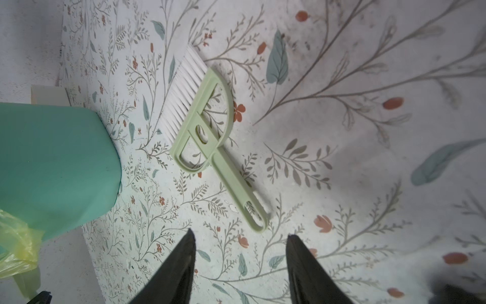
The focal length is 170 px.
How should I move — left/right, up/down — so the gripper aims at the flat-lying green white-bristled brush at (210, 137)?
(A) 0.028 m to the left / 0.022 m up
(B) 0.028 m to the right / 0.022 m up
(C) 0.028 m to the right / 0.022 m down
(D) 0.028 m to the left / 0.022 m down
A
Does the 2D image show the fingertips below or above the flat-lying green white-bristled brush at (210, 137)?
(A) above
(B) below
B
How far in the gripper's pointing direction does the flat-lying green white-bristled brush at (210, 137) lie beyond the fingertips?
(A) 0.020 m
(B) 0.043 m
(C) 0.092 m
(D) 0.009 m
C
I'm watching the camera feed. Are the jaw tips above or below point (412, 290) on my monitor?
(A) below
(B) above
B
